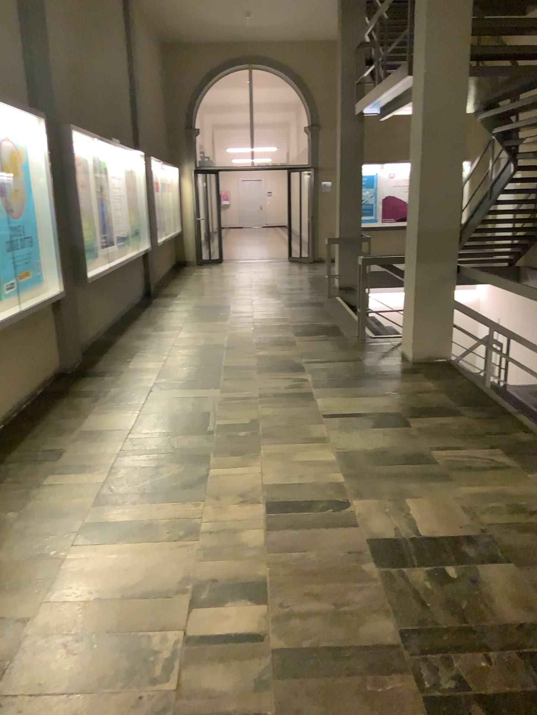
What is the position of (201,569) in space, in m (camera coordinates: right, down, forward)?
(-0.28, 0.93, 2.49)

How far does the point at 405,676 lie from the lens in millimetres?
1900

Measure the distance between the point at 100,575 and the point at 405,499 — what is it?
1.52 metres

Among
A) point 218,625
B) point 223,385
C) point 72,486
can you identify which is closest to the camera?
point 218,625

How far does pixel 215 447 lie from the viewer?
3.74m

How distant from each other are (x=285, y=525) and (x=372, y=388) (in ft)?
7.04

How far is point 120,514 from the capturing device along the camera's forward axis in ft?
9.69

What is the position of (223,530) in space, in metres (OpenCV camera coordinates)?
(-0.21, 0.85, 2.79)

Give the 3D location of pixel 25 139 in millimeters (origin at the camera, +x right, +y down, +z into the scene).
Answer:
(-1761, -1529, 4312)

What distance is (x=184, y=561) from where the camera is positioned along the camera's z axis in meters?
2.56

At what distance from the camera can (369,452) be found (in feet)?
11.8

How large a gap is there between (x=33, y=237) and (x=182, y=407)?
171cm

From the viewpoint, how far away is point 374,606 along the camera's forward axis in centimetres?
223

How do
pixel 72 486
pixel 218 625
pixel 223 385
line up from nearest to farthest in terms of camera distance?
pixel 218 625
pixel 72 486
pixel 223 385

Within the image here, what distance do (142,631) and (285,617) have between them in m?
0.52

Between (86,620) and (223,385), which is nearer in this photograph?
(86,620)

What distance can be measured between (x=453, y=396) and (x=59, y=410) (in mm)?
2980

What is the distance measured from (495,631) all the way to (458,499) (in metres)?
0.97

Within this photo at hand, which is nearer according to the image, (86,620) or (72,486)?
(86,620)

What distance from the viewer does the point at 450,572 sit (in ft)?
7.97

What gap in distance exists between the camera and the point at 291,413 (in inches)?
168

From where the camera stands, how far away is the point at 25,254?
14.5 feet
